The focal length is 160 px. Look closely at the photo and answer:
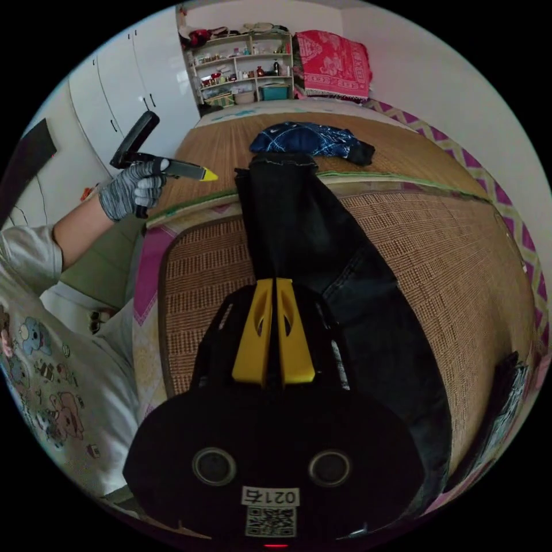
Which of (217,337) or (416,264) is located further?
(416,264)

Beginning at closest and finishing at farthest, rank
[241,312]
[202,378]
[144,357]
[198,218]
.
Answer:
[202,378] < [241,312] < [144,357] < [198,218]

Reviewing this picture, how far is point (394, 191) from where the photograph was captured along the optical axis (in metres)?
0.350

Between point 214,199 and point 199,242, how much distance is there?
4.33 inches

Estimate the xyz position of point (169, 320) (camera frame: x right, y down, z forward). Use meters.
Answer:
(-0.173, 0.064, 0.224)

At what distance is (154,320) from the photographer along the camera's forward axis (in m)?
0.225

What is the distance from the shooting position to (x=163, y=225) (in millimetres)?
305

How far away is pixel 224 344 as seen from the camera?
0.233 ft

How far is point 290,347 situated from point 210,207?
34.6cm

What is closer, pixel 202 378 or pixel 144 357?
pixel 202 378

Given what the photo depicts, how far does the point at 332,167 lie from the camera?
1.243 ft

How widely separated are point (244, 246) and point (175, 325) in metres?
0.172

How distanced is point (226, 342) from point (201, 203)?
335 mm

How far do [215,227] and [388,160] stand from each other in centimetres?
66.1

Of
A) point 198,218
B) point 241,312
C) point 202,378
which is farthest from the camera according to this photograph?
point 198,218

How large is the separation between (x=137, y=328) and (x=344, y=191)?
20.78 inches

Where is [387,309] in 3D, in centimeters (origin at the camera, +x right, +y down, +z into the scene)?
(17.1, 4.4, 21.9)

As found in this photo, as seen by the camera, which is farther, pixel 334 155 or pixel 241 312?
pixel 334 155

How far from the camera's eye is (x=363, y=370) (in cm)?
18.6

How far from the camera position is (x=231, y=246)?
274 millimetres

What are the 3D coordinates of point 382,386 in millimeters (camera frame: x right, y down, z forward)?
(148, 149, 172)

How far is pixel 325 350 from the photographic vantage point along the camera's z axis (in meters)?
0.069

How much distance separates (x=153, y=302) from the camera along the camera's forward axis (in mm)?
237
